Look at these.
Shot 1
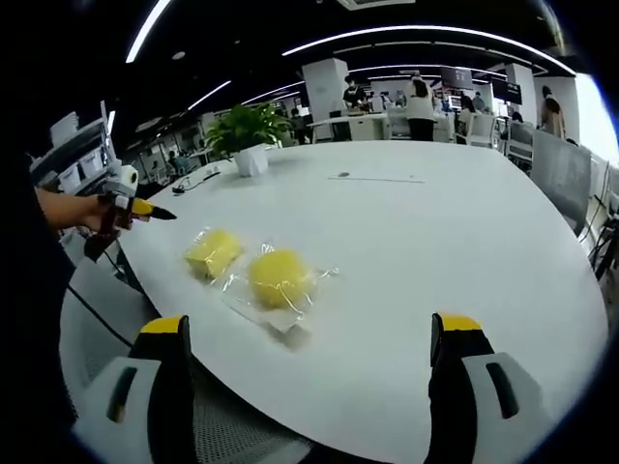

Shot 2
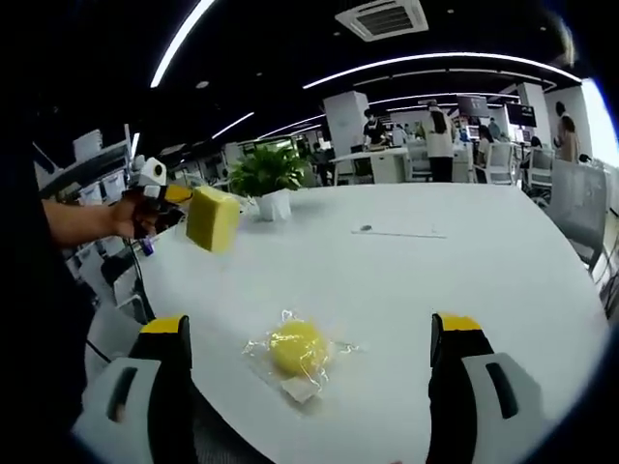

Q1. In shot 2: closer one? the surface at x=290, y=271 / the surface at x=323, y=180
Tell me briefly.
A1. The closer one is the surface at x=290, y=271.

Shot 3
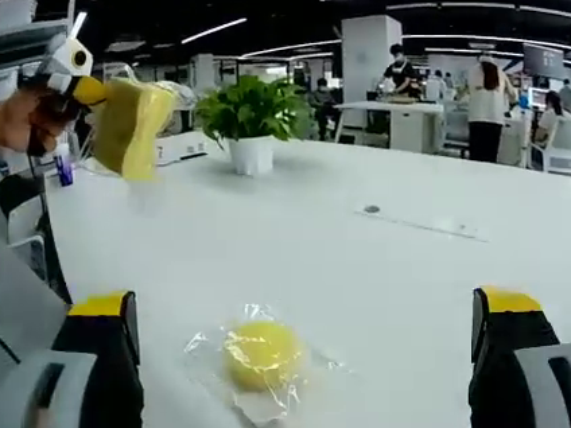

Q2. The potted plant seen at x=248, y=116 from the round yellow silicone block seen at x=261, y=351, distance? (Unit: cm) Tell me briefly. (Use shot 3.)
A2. That's roughly 65 centimetres.

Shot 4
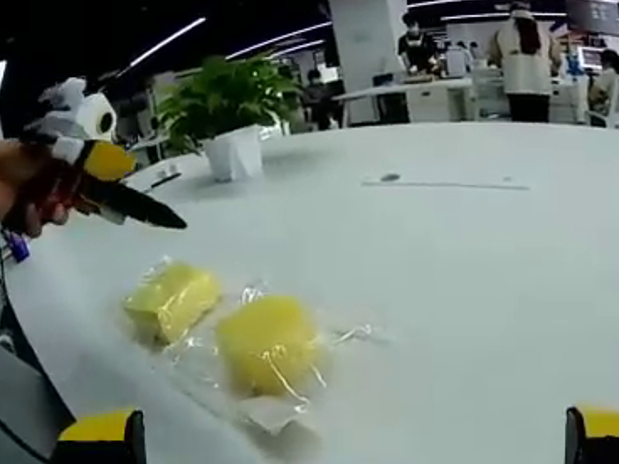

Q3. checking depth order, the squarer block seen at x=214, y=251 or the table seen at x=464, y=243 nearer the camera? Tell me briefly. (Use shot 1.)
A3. The table.

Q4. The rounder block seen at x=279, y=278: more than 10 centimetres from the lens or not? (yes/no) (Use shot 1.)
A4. yes

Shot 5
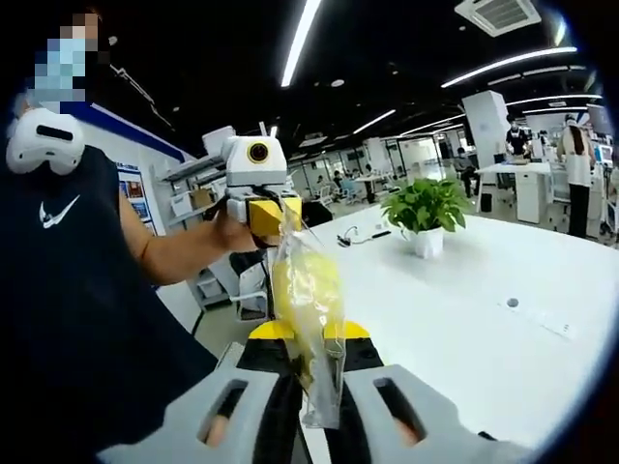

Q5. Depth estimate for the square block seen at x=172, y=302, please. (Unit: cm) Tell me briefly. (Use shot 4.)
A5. That's 34 centimetres.

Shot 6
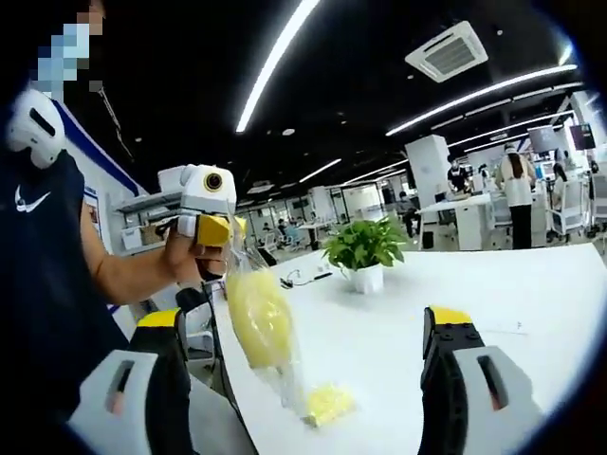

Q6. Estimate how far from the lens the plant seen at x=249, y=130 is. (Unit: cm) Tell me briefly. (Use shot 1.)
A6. Depth: 73 centimetres.

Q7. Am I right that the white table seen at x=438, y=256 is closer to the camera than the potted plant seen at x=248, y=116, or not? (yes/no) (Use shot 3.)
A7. yes

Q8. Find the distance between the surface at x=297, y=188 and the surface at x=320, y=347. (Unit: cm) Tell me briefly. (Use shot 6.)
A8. Somewhere around 549 centimetres.

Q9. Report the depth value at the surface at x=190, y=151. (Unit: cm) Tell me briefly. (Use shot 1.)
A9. 529 centimetres.

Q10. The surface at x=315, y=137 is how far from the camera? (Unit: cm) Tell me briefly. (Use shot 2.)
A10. That's 559 centimetres.

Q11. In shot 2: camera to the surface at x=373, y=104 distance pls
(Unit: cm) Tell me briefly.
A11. I'd estimate 516 centimetres.

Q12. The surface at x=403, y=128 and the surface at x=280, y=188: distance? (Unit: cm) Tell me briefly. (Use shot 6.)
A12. roughly 371 centimetres

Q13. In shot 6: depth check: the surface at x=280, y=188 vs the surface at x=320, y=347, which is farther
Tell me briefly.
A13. That's the surface at x=280, y=188.

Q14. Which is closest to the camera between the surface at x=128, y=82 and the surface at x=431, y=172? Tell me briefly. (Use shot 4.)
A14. That would be the surface at x=431, y=172.

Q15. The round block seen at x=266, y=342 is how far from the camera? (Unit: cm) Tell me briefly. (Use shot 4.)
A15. Somewhere near 24 centimetres.

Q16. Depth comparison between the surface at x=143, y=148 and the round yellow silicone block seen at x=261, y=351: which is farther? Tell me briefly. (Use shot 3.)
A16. Looks like the round yellow silicone block seen at x=261, y=351.

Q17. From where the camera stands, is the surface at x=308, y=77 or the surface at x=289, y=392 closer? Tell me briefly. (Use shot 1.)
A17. The surface at x=289, y=392 sits closer.

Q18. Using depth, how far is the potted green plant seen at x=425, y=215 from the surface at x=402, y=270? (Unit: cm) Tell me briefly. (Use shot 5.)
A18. The distance is about 23 centimetres.

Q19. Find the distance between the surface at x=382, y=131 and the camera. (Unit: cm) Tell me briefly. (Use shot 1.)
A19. 291 centimetres.

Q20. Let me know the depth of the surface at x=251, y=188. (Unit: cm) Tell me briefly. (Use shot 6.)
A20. About 535 centimetres.

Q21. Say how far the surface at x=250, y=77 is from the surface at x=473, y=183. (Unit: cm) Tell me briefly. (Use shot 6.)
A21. About 494 centimetres.

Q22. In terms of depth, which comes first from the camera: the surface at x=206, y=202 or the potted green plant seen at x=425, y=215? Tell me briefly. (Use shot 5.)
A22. Closer: the potted green plant seen at x=425, y=215

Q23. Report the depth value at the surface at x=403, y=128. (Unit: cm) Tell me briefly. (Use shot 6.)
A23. Looks like 346 centimetres.

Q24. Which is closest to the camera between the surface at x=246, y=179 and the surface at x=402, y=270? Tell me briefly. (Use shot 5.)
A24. I'd say the surface at x=246, y=179.

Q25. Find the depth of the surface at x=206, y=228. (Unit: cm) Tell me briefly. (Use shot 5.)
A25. The camera is 32 centimetres from the surface at x=206, y=228.

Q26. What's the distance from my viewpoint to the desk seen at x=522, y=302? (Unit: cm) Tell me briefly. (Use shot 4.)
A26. 26 centimetres from the camera.

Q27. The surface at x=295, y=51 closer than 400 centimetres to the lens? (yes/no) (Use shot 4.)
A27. no

